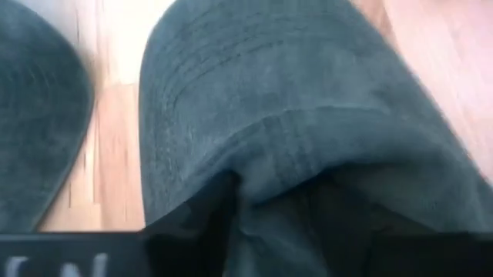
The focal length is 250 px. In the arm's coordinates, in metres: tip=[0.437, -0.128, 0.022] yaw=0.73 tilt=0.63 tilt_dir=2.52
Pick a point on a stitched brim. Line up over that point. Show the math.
Stitched brim: at (45, 84)
Going straight down, the gripper lands at: (271, 184)
Offset right in the image ~ -0.134 m
Offset up in the image ~ 0.063 m
Image right, in the arm's axes = (cos(yaw), sin(yaw)) = (cos(0.73), sin(0.73)) = (0.745, 0.667)
Image up, in the arm's axes = (-sin(yaw), cos(yaw)) = (-0.667, 0.745)
Move = offset right * image right + offset up * image up = -0.134 * (0.745, 0.667) + 0.063 * (-0.667, 0.745) = (-0.142, -0.042) m
Goal = tip + move = (0.437, -0.128) + (-0.142, -0.042) = (0.295, -0.170) m
Length of the move = sqrt((-0.142)**2 + (-0.042)**2) = 0.148 m
Lined up before the move (within 0.02 m)? 0.148 >= 0.02, so no
